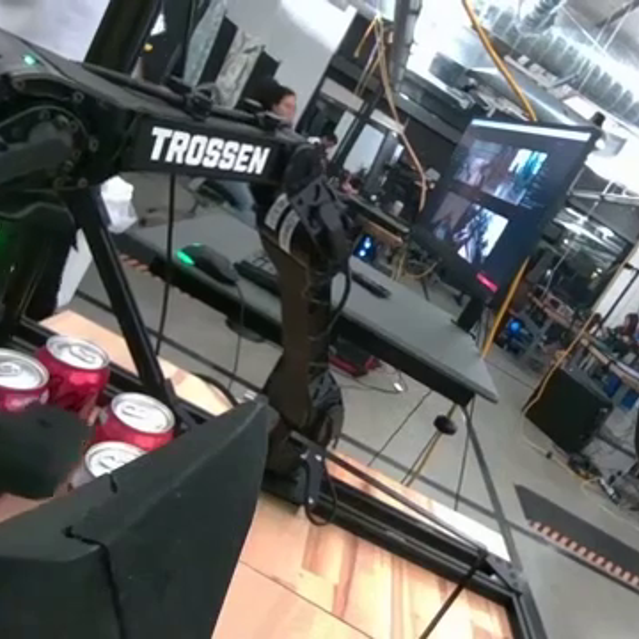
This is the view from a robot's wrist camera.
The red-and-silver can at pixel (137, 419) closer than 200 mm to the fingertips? no
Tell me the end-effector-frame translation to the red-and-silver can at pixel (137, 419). left: 238 mm, down: 192 mm and forward: 330 mm
